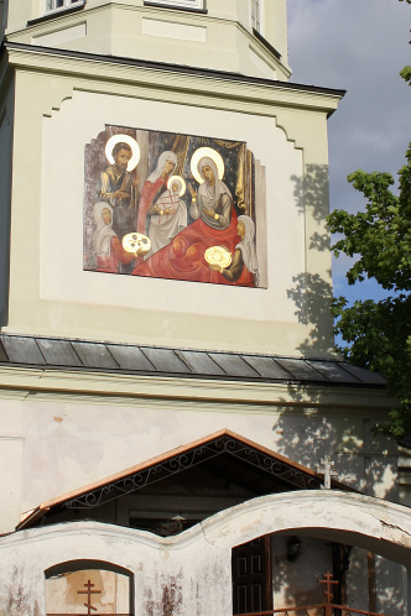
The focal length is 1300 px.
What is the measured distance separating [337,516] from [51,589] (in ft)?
11.8

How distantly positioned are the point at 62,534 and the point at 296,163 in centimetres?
728

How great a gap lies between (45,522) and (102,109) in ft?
17.1

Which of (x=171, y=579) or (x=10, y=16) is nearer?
(x=171, y=579)

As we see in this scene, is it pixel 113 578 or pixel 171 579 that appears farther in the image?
pixel 113 578

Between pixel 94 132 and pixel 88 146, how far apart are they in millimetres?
208

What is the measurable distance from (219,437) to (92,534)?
2.47 metres

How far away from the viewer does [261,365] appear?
15.4 metres

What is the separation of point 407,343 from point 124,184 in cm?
419

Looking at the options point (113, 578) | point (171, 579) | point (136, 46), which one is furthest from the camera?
point (136, 46)

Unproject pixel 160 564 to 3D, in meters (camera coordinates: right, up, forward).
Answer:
(-0.37, -2.08, 10.98)

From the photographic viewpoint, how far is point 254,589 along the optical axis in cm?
1463

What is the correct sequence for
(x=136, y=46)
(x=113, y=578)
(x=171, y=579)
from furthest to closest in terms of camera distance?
(x=136, y=46)
(x=113, y=578)
(x=171, y=579)

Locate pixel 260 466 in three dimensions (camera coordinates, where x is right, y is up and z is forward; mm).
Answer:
(556, -1600, 13606)

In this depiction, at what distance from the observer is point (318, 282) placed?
16.3m

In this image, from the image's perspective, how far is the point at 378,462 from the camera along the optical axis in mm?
15339

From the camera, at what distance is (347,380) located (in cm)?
1527

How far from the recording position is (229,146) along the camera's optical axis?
53.7ft

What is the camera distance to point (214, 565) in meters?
11.2

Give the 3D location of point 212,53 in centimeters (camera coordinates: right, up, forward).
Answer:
(10, 335, 1698)

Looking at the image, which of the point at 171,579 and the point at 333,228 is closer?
the point at 171,579

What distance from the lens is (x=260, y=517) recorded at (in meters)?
11.4

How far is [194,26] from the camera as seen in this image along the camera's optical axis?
1705cm
